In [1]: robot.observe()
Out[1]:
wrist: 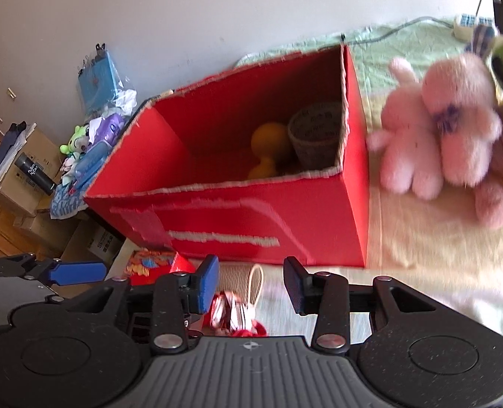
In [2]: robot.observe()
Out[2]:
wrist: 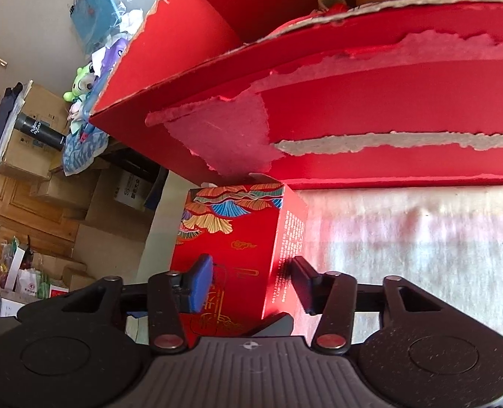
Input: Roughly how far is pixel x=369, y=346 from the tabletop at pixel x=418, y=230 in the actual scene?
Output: 0.142m.
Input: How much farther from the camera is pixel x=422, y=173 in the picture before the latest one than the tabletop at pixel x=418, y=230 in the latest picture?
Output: 0.050m.
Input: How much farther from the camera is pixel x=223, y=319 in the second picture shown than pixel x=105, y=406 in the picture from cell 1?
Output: 0.093m.
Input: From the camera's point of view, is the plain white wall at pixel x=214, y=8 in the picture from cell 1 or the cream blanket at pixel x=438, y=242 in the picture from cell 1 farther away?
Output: The plain white wall.
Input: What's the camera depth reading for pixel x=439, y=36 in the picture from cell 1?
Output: 0.370m.
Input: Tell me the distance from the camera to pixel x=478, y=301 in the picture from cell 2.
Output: 0.122m.
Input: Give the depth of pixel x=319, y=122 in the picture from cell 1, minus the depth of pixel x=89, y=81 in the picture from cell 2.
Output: -0.300m.
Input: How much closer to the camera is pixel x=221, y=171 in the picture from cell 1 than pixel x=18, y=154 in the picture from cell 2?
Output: 0.348m.
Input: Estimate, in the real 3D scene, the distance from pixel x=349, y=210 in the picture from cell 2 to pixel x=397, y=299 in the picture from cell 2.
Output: 0.130m.
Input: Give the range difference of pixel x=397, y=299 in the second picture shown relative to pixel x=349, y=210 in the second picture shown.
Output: -0.125m.
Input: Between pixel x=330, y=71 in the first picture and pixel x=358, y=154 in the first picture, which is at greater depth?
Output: Pixel x=330, y=71 in the first picture.
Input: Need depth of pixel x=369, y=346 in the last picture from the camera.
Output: 0.053m.
